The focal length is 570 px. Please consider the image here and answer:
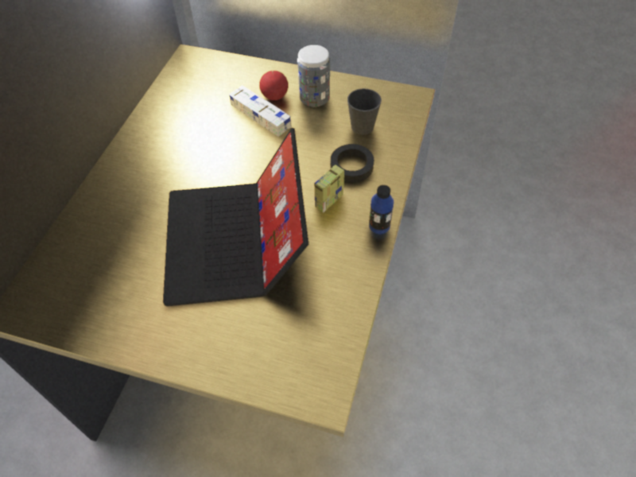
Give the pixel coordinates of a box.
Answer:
(329, 188)

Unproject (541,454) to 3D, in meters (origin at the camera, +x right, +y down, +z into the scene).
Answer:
(0.698, 0.673, 1.789)

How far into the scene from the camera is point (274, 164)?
1337 mm

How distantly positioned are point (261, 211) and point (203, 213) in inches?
5.71

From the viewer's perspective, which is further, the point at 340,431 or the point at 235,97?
the point at 235,97

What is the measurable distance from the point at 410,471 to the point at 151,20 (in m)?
1.53

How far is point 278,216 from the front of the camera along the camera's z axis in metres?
1.25

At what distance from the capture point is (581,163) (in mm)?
2511

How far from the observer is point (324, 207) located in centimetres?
137.2

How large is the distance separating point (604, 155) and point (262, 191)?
1.84 metres

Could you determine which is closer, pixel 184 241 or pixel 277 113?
pixel 184 241

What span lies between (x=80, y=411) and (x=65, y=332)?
1.996ft

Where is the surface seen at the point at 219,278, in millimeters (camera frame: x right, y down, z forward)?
(-216, 88, 1260)

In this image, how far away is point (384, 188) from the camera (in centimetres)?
125.7

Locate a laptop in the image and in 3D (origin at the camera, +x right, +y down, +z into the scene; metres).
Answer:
(235, 234), at (-0.191, -0.008, 1.330)

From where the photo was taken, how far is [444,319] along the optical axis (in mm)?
2069

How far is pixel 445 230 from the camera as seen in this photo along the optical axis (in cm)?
230.4

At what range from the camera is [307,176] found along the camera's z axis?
57.17 inches

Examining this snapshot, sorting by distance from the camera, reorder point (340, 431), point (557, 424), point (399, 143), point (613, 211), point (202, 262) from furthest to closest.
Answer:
point (613, 211) > point (557, 424) > point (399, 143) > point (202, 262) > point (340, 431)
